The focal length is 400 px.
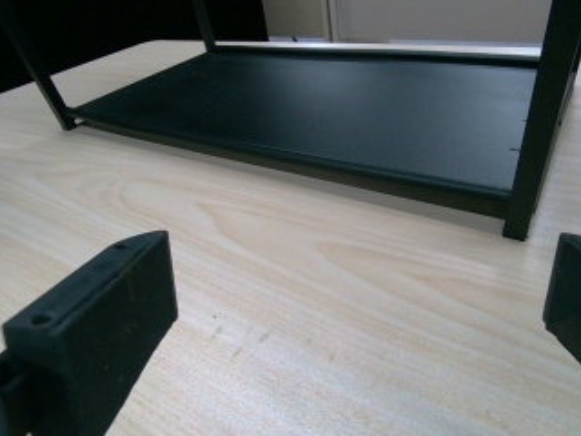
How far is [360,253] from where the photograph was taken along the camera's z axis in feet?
0.835

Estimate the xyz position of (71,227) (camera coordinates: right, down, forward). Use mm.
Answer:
(-176, 8, 333)

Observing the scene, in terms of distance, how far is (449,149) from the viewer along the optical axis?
30.9cm

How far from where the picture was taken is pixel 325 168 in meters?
0.321

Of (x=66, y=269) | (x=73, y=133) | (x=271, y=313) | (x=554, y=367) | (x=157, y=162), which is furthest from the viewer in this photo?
(x=73, y=133)

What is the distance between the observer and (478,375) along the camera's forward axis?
0.177m

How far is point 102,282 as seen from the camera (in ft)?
0.239

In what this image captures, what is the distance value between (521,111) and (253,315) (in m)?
0.296

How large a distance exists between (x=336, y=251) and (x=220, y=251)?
0.081 meters

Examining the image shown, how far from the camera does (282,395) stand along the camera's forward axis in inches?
7.38

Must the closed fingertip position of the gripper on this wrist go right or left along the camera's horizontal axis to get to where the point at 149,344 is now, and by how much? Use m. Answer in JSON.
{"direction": "left", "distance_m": 0.047}

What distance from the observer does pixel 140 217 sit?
330 millimetres

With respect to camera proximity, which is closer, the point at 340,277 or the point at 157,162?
the point at 340,277

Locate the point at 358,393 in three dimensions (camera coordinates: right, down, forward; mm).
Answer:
(32, 81, 181)

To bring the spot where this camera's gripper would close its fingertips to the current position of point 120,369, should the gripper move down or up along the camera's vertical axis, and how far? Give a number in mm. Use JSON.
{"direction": "down", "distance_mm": 22}

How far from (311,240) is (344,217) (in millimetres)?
33

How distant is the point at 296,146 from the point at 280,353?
0.658ft

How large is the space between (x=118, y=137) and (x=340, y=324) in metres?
0.376

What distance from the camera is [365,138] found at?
34.9 centimetres

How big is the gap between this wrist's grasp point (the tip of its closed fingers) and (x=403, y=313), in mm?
119

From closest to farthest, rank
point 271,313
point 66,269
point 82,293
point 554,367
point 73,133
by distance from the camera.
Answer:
point 82,293, point 554,367, point 271,313, point 66,269, point 73,133

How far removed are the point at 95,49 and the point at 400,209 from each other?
3.698 feet

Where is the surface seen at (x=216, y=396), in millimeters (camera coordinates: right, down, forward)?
(-35, 86, 194)

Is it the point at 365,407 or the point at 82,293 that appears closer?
the point at 82,293

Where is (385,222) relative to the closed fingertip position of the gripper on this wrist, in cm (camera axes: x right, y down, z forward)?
(5.0, -0.3, 16.3)

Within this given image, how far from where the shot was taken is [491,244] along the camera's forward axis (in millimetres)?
241

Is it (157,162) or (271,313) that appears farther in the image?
(157,162)
